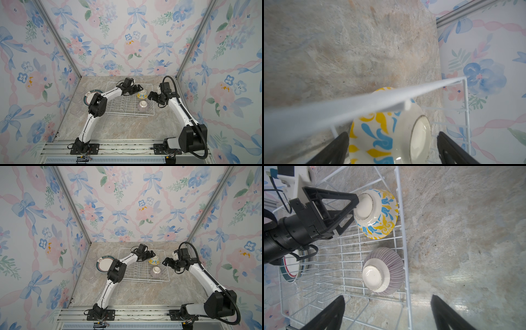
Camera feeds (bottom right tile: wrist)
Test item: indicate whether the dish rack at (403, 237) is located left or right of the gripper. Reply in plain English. Right, as far as I can tell.
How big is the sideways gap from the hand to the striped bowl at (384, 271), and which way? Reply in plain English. About 0.2 in left.
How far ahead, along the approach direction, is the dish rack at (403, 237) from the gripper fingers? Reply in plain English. It's 2.2 in.
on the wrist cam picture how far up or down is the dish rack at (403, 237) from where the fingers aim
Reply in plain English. That's 1.7 in up, gripper frame.
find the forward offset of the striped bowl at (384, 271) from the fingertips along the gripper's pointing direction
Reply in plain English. Looks like 3.3 in.
